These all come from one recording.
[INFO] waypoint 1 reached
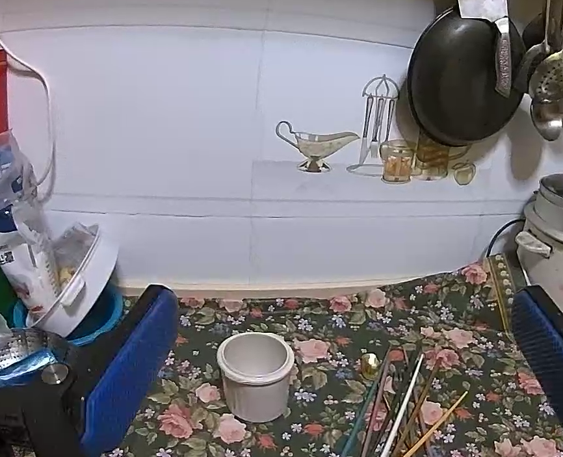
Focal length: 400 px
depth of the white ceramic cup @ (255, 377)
44.0 cm
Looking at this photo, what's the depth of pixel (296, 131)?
60.5 cm
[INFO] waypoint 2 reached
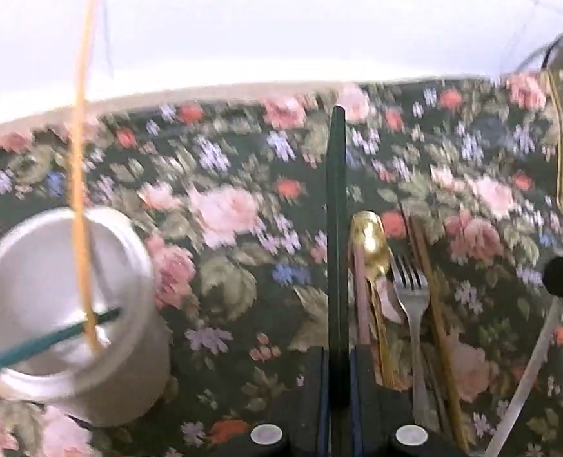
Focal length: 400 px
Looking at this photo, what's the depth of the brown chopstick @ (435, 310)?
26.6 cm
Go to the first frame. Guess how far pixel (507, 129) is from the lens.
64.8 cm
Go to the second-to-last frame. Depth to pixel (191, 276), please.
69.1 cm
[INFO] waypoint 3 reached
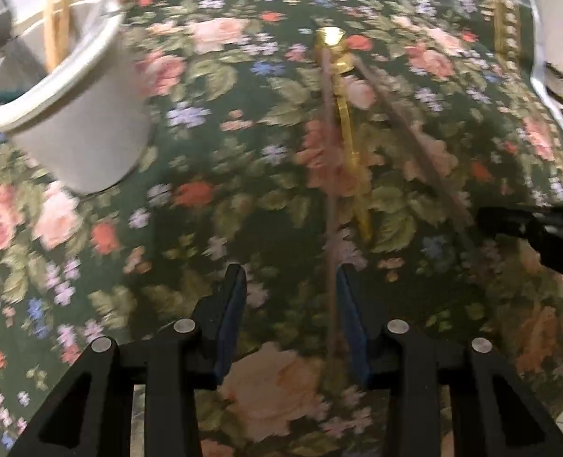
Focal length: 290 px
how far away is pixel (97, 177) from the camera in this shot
14.6 cm
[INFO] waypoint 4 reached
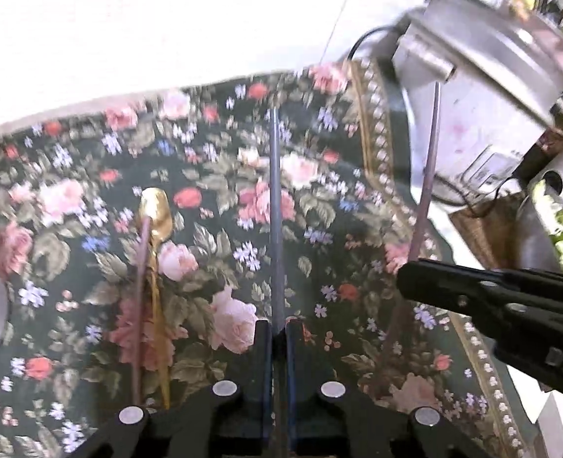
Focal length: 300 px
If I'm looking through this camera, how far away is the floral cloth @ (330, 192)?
34.2 cm
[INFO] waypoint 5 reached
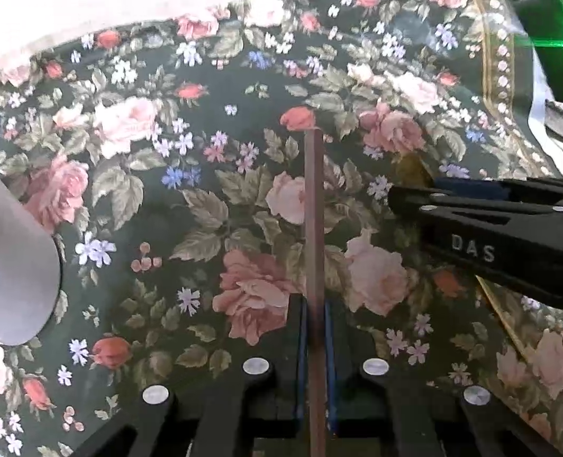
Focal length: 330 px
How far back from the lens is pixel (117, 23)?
23.6 cm
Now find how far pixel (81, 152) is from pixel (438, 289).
26.3 cm
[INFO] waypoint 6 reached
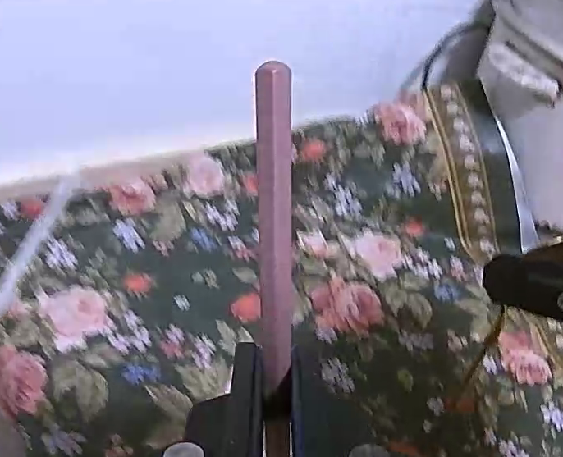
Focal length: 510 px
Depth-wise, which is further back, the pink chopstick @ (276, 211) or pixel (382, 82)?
pixel (382, 82)
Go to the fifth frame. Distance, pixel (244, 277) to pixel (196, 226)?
4.2 cm
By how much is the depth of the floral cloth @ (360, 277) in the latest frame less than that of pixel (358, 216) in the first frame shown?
25.7 cm
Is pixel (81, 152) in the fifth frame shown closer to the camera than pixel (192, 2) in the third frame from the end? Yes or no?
yes
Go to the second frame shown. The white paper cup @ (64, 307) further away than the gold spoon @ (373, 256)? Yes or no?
no
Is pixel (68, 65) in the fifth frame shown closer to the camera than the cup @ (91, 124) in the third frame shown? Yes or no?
no
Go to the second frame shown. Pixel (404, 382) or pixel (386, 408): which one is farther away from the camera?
pixel (404, 382)
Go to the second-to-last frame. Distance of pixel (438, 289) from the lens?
18.4 cm
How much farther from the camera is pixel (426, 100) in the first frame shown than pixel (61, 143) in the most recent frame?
14.9 cm
